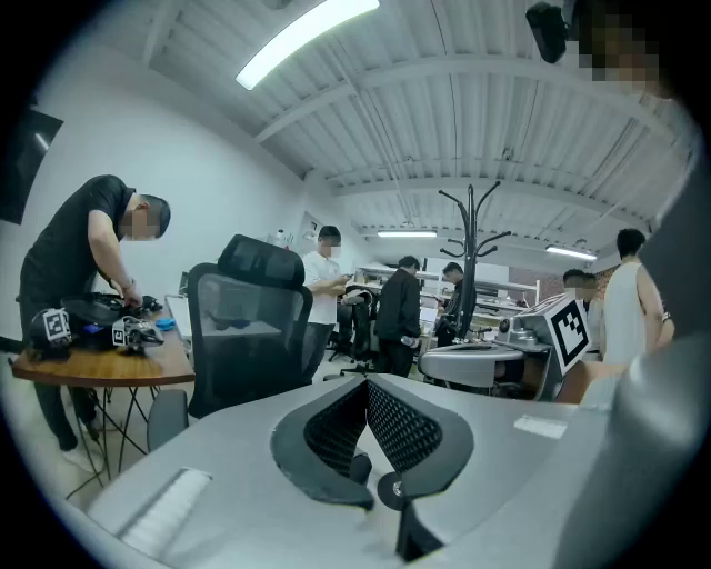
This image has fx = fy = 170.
<question>Depth-wise, which is further back, pixel x=260, y=192 or pixel x=404, y=192?</question>
<answer>Pixel x=404, y=192</answer>
<question>Point to a chair.</question>
<answer>x=247, y=335</answer>
<question>Report the depth value at the coat rack seen at x=472, y=261. (in m)</question>
<answer>0.64 m</answer>
